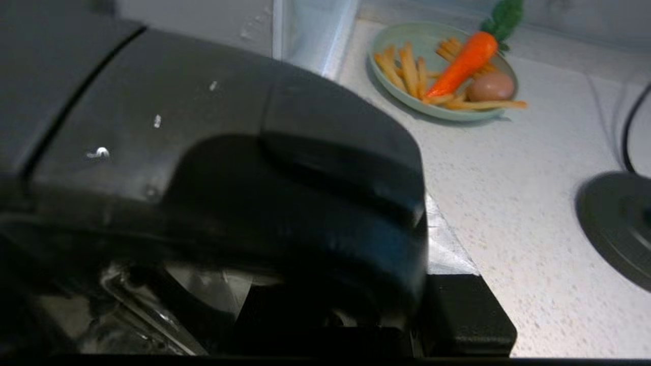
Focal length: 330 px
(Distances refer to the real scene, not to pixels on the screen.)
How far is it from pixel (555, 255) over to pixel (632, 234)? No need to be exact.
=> 3 in.
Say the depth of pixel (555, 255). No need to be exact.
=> 12 in.
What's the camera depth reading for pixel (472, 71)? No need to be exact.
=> 17 in.
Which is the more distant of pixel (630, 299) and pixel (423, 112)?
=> Pixel (423, 112).
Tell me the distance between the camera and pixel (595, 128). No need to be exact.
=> 17 in.
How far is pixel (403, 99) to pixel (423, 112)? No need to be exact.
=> 1 in.
